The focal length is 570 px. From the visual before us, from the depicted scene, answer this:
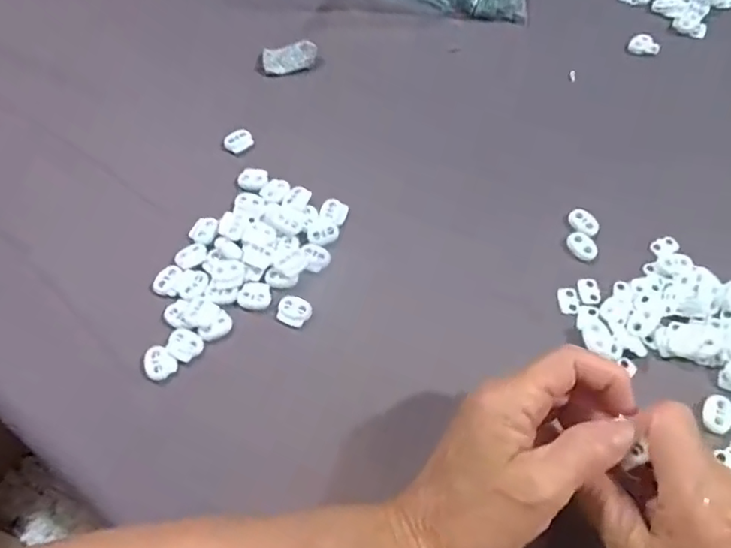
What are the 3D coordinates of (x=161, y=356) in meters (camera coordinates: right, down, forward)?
(-0.128, 0.052, 0.358)

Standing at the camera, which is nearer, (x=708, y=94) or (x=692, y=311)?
(x=692, y=311)

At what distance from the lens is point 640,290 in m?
0.37

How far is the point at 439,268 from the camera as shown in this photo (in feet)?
2.37

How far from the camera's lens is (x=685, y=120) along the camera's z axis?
65.4 cm

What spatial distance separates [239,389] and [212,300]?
0.205 feet

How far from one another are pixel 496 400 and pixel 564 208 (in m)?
0.52

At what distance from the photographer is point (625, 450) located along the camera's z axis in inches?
9.97

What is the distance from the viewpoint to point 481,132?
702mm

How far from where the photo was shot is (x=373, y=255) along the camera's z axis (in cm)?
69.2

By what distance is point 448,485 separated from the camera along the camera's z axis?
0.25m

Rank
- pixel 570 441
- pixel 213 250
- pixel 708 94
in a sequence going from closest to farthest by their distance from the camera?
pixel 570 441 < pixel 213 250 < pixel 708 94

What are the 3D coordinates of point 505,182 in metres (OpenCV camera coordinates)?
(0.179, -0.116, 0.718)

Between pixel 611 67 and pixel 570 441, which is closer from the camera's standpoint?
pixel 570 441

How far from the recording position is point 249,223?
1.315 feet

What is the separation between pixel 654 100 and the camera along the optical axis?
664mm

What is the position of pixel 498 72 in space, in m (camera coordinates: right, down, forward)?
(0.161, -0.244, 0.683)

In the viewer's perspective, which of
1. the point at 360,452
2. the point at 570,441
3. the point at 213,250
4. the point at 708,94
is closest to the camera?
the point at 570,441

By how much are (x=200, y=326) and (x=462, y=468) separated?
0.20 metres

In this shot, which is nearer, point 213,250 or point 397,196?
point 213,250

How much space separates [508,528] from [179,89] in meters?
0.65

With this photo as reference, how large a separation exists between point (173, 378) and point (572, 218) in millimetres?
290

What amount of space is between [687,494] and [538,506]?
0.203 feet
